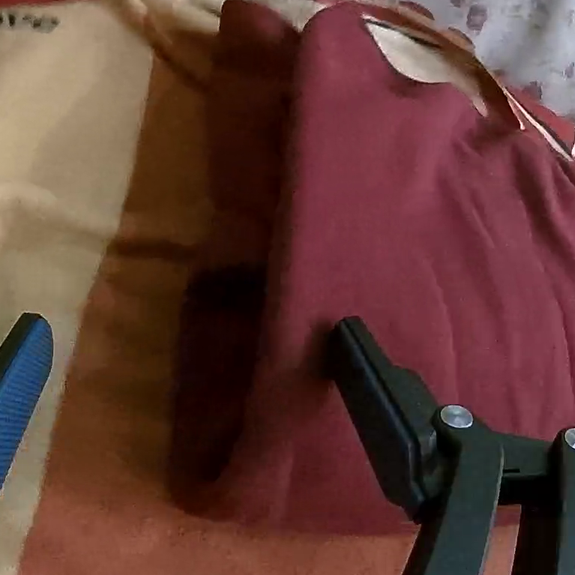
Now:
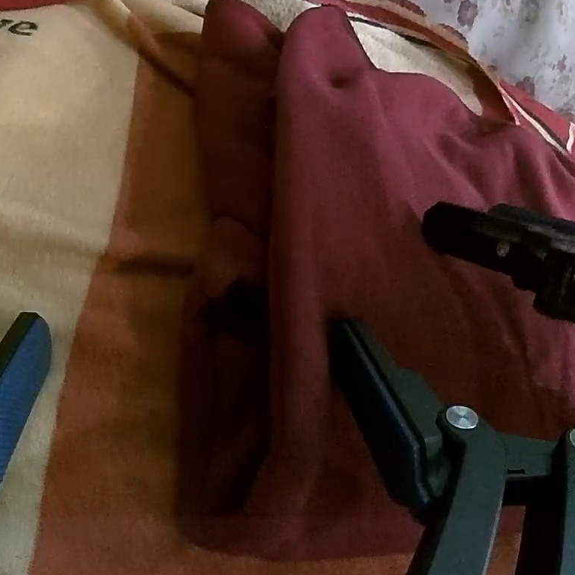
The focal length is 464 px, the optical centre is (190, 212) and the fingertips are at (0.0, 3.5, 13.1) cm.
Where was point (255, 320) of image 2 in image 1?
[249, 304]
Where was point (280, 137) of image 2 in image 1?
[289, 134]
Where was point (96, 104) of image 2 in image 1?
[112, 98]
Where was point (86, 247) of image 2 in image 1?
[98, 232]
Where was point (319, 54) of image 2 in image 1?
[334, 54]
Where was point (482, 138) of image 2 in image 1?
[487, 142]
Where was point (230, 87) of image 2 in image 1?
[242, 84]
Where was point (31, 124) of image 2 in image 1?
[51, 116]
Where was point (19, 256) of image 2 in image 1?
[36, 239]
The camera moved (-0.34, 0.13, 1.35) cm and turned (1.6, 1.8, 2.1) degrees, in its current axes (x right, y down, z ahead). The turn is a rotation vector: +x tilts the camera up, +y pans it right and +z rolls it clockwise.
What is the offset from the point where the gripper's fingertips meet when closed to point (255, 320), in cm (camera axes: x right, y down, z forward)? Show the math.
Same point in image 1: (249, 304)
Lens distortion: small
With the camera's turn undone = (249, 304) rotated by (-1.6, -1.8, -2.1) degrees = (238, 315)
Disparity in x = 238 - 255 = -17 px
Pixels from centre = 238 - 190 = 48 px
Depth = (focal length * move right - pixels from centre * move ahead) / disparity = (464 * (-0.34) - 48 * 1.35) / (-17) = (-157.76 - 64.8) / (-17) = -222.56 / (-17) = 13.1 cm
Right of the camera = (x - centre x) * depth / focal length = (255 - 190) * 13.1 / 464 = 1.8 cm
Down from the camera = (y - centre y) * depth / focal length = (320 - 212) * 13.1 / 464 = 3.0 cm
From the fingertips = (right, down, depth) - fingertips = (1.8, 3.0, 13.1) - (0.0, 3.5, 13.1) = (1.8, -0.5, 0.0) cm
Between the fingers? yes
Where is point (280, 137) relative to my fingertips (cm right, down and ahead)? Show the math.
Same point in image 1: (289, 134)
Lens distortion: small
With the camera's turn undone = (289, 134) rotated by (-1.6, -1.8, -2.1) degrees = (271, 144)
Disparity in x = 271 - 280 = -9 px, too small to triangulate
Estimated depth ≈ 14.3 cm
Right of the camera = (x - centre x) * depth / focal length = (280 - 190) * 14.3 / 464 = 2.8 cm
Down from the camera = (y - centre y) * depth / focal length = (137 - 212) * 14.3 / 464 = -2.3 cm
From the fingertips = (right, down, depth) - fingertips = (2.8, -2.3, 14.3) - (0.0, 3.5, 13.1) = (2.8, -5.8, 1.2) cm
Between the fingers? no
